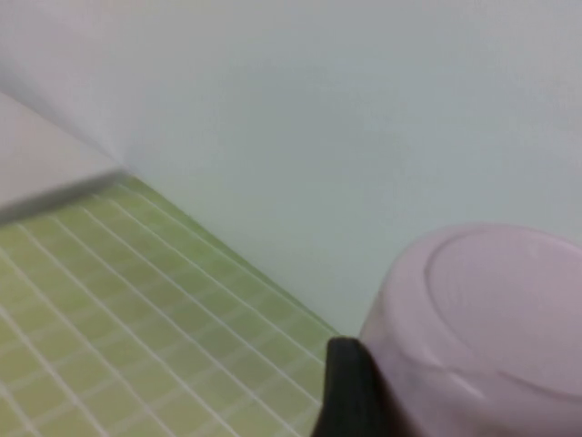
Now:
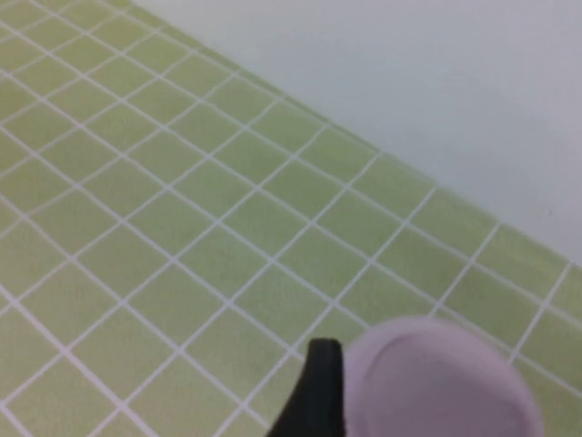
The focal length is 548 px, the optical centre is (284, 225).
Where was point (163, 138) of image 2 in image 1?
[220, 328]
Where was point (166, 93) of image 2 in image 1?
[224, 293]
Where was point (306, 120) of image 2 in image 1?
[324, 328]
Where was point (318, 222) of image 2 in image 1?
hidden
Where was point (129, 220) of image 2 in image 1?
[192, 388]
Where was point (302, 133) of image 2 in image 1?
[321, 337]
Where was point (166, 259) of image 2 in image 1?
[218, 423]
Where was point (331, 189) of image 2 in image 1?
hidden
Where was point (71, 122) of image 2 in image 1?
[155, 307]
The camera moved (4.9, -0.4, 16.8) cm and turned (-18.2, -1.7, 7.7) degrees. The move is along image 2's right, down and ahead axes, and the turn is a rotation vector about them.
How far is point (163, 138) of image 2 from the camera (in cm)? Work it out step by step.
Same point in image 1: (220, 328)
Lens distortion: small
Corrected for the turn = (220, 328) rotated by (18.2, 1.7, -7.7) degrees = (240, 159)
Parallax in x = 240 - 163 = 77 px
Pixels from centre = 240 - 284 = -44 px
Depth = (focal length * move right - pixels from centre * move ahead) / parallax = (548 * 4.9 - (-44) * 16.8) / 77 = (2685.2 - (-739.2)) / 77 = 3424.4 / 77 = 44.5 cm
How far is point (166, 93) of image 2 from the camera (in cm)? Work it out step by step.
Same point in image 1: (224, 293)
Lens distortion: small
Corrected for the turn = (224, 293) rotated by (18.2, 1.7, -7.7) degrees = (238, 124)
Parallax in x = 238 - 166 = 72 px
Pixels from centre = 238 - 284 = -46 px
Depth = (focal length * move right - pixels from centre * move ahead) / parallax = (548 * 4.9 - (-46) * 16.8) / 72 = (2685.2 - (-772.8)) / 72 = 3458 / 72 = 48.0 cm
